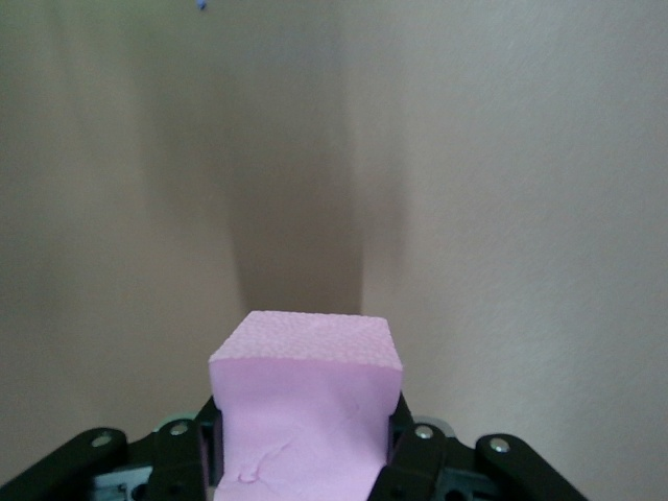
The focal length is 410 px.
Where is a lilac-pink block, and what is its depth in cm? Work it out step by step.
Location: (307, 383)
Edges: (217, 406), (395, 406)
Apparent size = 395 - 217 = 178 px
True size: about 5.4 cm
Distance = focal length * true size / apparent size = 410 * 5.4 / 178 = 12.4 cm
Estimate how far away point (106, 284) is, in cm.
25.5
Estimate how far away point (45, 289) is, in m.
0.264
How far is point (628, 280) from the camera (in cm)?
20.1
